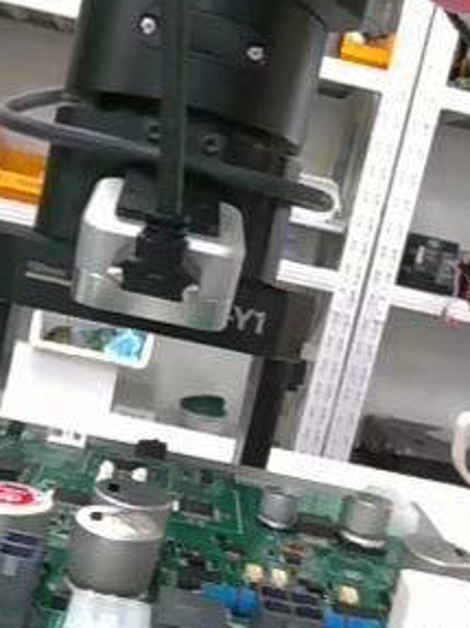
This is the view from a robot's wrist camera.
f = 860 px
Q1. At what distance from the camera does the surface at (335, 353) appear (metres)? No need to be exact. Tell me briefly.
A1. Around 2.5 m.

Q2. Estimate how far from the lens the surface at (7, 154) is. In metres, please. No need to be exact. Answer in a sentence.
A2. It's roughly 2.5 m from the lens.

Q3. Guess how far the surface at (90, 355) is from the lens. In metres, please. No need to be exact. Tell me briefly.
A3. Around 2.4 m.

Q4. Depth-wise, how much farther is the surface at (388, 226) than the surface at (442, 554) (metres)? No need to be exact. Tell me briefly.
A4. Something like 2.1 m.

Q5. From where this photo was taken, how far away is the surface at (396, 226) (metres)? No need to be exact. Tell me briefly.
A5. About 2.3 m.

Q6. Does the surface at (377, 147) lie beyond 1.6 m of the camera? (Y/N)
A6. Y

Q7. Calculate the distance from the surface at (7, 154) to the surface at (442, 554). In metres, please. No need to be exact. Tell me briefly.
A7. Somewhere around 2.5 m.

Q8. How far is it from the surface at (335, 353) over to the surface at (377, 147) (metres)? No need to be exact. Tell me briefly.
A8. Roughly 0.6 m.

